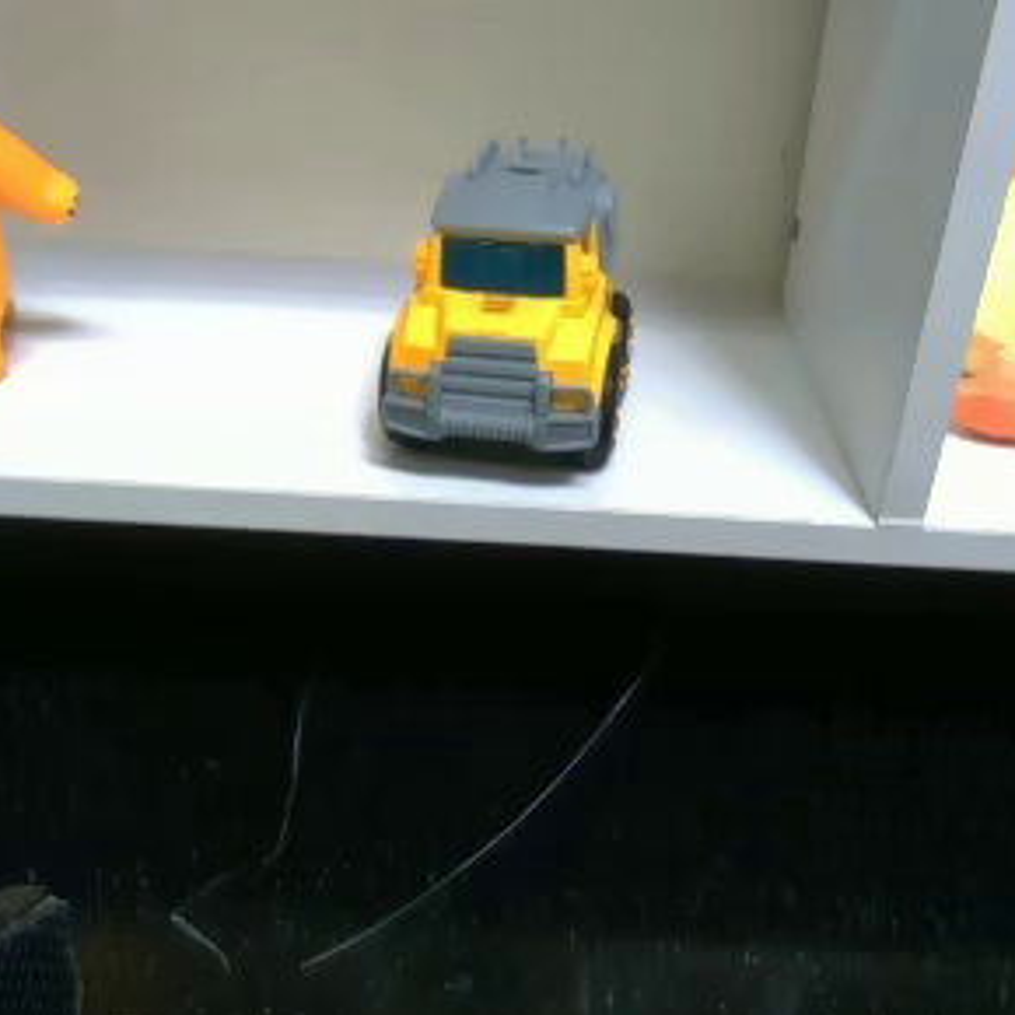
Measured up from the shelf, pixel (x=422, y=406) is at 0.9 inches.
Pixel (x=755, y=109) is 2.6 inches above the shelf.
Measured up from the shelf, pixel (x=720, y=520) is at 0.0 inches.
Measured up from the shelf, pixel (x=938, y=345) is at 1.9 inches.
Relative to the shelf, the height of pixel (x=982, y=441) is 0.0 inches.
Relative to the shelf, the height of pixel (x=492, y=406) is 1.0 inches.
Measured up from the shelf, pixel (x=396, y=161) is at 1.5 inches.
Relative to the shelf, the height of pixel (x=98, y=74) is 2.5 inches.
